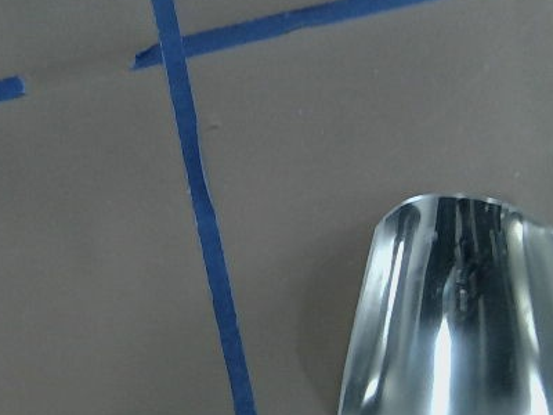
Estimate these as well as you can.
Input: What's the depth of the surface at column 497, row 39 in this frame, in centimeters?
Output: 28.1 centimeters
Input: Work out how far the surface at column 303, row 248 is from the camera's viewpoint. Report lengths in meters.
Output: 0.289 meters
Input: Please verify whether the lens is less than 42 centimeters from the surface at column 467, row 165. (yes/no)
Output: yes
